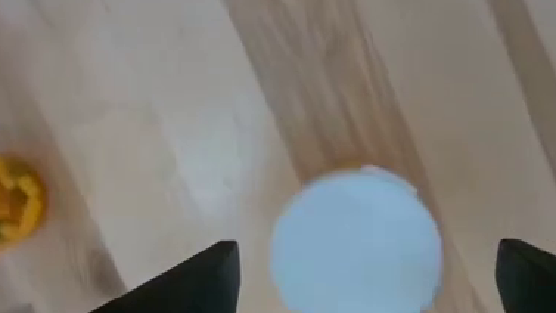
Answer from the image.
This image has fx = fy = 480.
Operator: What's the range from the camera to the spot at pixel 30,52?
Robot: 20.3 centimeters
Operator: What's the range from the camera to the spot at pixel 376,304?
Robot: 12.0 centimeters
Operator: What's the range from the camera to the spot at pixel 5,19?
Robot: 20.3 centimeters
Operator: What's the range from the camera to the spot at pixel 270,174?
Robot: 19.0 centimeters
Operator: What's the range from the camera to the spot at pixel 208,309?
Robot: 8.7 centimeters
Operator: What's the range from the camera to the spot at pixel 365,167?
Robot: 18.0 centimeters
